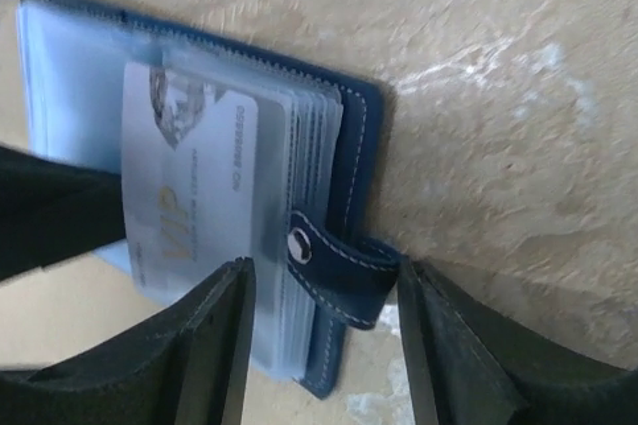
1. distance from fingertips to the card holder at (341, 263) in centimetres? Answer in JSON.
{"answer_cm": 0.6}
